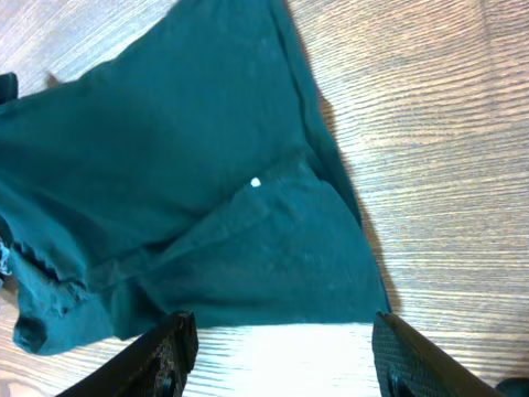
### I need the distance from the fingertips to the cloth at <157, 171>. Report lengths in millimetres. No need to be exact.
~261 mm

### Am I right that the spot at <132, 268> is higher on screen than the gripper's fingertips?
yes

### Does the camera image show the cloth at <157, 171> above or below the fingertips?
above

